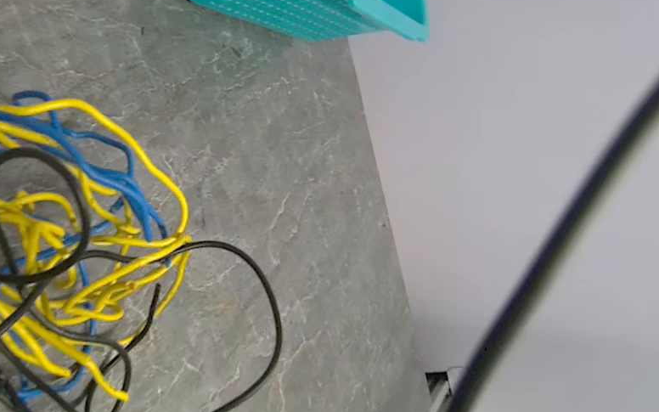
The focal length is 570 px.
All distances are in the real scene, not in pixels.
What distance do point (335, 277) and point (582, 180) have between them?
1.010 feet

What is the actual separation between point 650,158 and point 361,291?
0.317 m

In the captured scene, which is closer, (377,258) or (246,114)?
(246,114)

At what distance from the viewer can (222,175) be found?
378 mm

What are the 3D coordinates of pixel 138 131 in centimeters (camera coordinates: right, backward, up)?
(-10.8, -30.7, 3.9)

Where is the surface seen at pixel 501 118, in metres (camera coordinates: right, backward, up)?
(0.176, -0.690, 0.090)

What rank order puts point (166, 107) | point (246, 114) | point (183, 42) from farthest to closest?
point (246, 114)
point (183, 42)
point (166, 107)

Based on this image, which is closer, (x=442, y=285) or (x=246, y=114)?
(x=246, y=114)

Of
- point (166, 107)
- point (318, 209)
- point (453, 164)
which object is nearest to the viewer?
point (166, 107)

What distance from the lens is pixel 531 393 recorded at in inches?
28.35

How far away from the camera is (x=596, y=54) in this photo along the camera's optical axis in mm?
656

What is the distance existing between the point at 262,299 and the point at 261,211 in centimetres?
6.0

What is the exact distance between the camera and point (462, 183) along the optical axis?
71.0 centimetres

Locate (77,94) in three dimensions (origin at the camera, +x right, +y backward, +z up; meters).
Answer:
(-0.127, -0.268, 0.053)

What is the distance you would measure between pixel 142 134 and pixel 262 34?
0.640 ft

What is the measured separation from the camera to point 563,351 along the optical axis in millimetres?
702

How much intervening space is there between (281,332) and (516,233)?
37.4cm

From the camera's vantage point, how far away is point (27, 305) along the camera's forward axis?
161mm

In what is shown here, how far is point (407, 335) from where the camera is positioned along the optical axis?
2.125 ft

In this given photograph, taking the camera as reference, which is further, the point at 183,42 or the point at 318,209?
the point at 318,209

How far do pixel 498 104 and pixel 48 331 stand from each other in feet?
1.930

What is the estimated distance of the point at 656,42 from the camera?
2.098ft

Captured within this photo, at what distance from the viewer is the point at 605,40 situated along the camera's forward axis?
2.139ft
